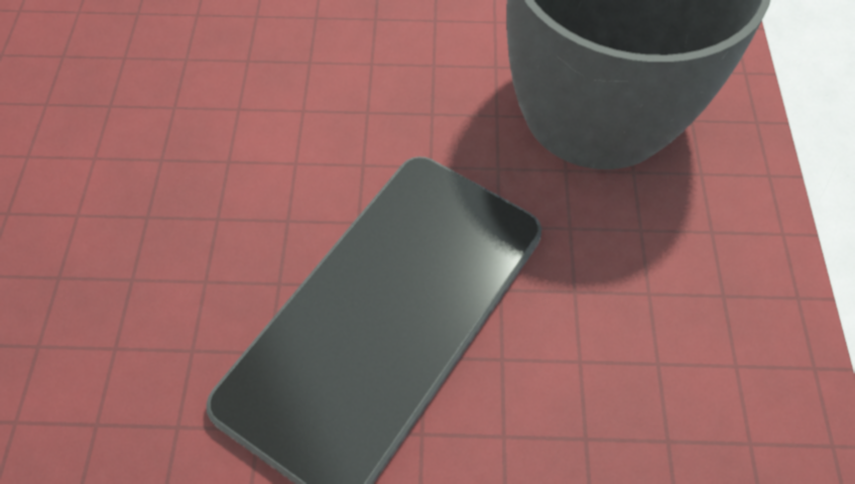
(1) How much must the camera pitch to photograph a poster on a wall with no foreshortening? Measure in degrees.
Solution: 60
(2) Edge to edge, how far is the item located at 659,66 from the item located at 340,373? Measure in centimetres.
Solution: 3.6
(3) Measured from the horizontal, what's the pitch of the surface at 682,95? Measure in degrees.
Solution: 87
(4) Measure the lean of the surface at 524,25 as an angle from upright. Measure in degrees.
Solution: 1
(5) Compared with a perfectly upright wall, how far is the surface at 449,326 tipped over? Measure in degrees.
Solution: 90
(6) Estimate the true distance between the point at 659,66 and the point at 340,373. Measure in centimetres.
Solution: 17.7
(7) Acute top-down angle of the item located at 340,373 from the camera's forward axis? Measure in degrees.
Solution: 33
